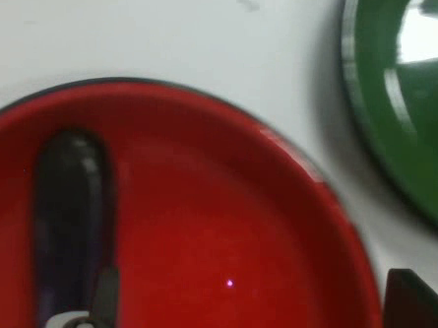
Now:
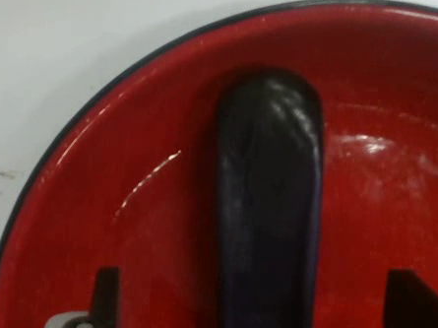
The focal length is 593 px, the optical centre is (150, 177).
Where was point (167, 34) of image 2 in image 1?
[21, 93]
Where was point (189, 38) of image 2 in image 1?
[20, 103]
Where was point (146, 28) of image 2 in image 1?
[5, 87]
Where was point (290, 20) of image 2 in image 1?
[91, 90]
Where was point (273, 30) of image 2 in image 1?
[79, 96]
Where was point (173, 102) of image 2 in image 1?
[16, 148]
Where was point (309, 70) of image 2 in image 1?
[114, 123]
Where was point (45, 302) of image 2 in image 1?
out of view
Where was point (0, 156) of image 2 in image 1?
out of view
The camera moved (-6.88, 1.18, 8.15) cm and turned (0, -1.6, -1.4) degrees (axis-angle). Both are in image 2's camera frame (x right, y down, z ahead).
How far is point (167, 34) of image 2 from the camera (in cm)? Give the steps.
In image 1: (21, 93)
Lens distortion: small
Without the rotation = (21, 93) rotated by (0, 1.6, 1.4) degrees = (40, 91)
Parallax in x = 40 - 167 = -127 px
Pixels from centre = 40 - 150 = -110 px
Depth = (focal length × move right - pixels from centre × move ahead) / parallax = (593 × (-6.88) - (-110) × 8.15) / (-127) = (-4079.84 - (-896.5)) / (-127) = -3183.34 / (-127) = 25.1 cm
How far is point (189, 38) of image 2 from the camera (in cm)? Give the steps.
In image 1: (20, 103)
Lens distortion: small
Without the rotation = (20, 103) rotated by (0, 1.6, 1.4) degrees = (39, 100)
Parallax in x = 39 - 189 = -150 px
Pixels from centre = 39 - 150 = -111 px
Depth = (focal length × move right - pixels from centre × move ahead) / parallax = (593 × (-6.88) - (-111) × 8.15) / (-150) = (-4079.84 - (-904.65)) / (-150) = -3175.19 / (-150) = 21.2 cm
